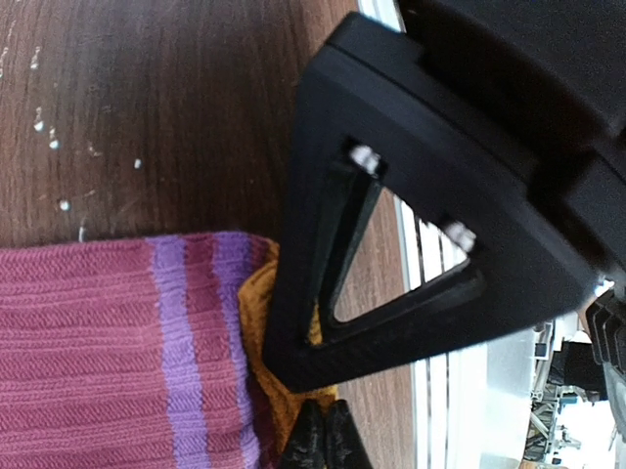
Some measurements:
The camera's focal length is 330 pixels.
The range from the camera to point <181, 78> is 8.0 cm.
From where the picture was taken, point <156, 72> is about 7.4 cm away.
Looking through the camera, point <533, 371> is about 57.0 cm away.
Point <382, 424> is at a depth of 14.6 cm.
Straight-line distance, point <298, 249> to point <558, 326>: 96.5 cm.
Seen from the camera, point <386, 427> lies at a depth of 14.8 cm.
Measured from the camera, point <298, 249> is 7.1 cm away.
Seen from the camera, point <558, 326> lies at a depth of 73.5 cm.
